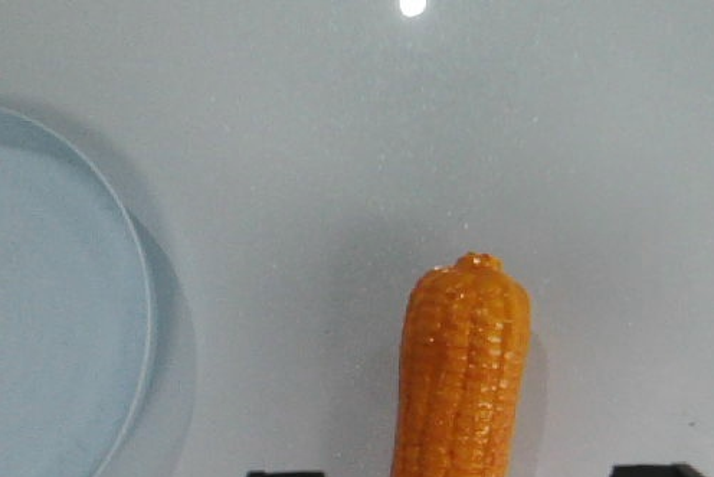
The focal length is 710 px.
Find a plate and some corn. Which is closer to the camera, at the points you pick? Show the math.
Plate: pixel (75, 296), depth ≈ 29.4 cm
Corn: pixel (465, 324), depth ≈ 23.2 cm
Depths: 23.2 < 29.4
Closer to the camera: corn
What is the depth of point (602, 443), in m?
0.268
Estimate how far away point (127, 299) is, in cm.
29.2
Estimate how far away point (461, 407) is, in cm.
23.0
